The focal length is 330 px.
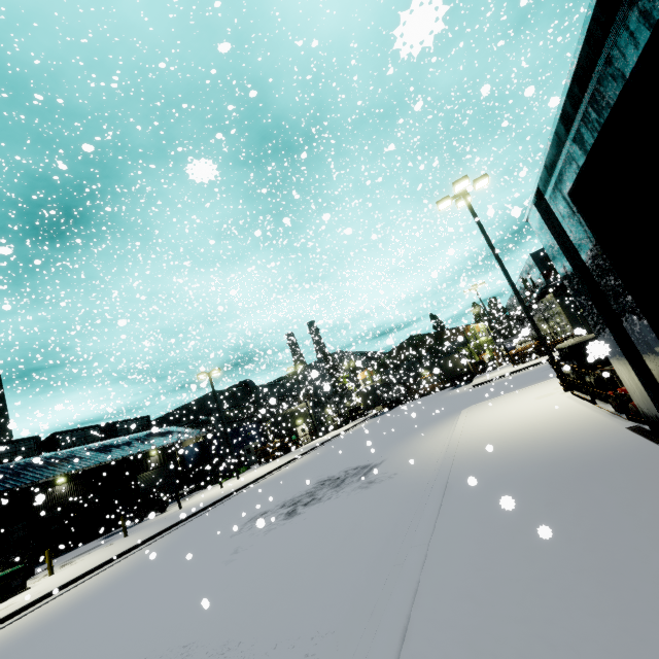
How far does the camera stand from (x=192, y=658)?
16.8ft

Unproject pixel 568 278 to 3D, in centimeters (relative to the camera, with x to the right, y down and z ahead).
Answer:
(485, -103, 668)

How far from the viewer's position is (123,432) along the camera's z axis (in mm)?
40156

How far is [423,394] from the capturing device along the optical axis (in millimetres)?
57938

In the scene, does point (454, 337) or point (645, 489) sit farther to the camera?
point (454, 337)

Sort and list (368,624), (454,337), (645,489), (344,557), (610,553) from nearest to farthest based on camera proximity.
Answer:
(610,553) → (368,624) → (645,489) → (344,557) → (454,337)

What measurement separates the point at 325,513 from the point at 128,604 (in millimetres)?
5604

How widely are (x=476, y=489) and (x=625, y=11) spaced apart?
7169 millimetres

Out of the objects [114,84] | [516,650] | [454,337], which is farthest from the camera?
[454,337]

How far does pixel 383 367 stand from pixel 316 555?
54952 mm

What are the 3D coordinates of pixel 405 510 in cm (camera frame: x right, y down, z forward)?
(180, 430, 785)

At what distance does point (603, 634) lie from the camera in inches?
107

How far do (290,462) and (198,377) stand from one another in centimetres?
1174

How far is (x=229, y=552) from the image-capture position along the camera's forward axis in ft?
32.3

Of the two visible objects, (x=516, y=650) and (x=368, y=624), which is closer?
(x=516, y=650)

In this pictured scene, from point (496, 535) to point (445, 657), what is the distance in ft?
7.07

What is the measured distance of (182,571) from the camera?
31.8ft

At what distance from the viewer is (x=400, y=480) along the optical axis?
10516 millimetres

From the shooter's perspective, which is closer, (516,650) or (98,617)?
(516,650)

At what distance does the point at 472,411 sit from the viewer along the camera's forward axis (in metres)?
17.0

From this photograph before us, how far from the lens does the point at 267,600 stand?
6.04m

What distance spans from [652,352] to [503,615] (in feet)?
15.5

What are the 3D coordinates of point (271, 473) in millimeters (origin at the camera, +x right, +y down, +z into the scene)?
(-4533, 11191, 25672)
